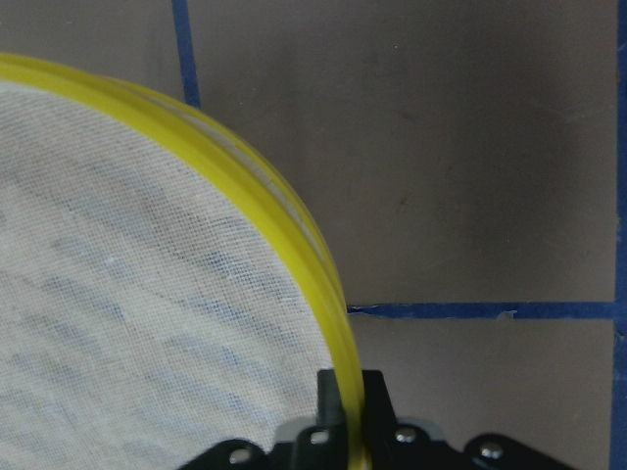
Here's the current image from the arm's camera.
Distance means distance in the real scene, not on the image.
Q: Any idea how far the point at 585,445 is from the point at 205,65?
A: 319 mm
Q: Given the point at 585,445 and the point at 170,215, return the one farther from the camera.
A: the point at 585,445
Q: Judging from the image, how far is the point at 6,339 from the point at 563,419?
A: 284 mm
Q: Say the depth of the point at 563,419.
A: 263 mm
Q: what depth is the point at 6,339 at
A: 166 mm
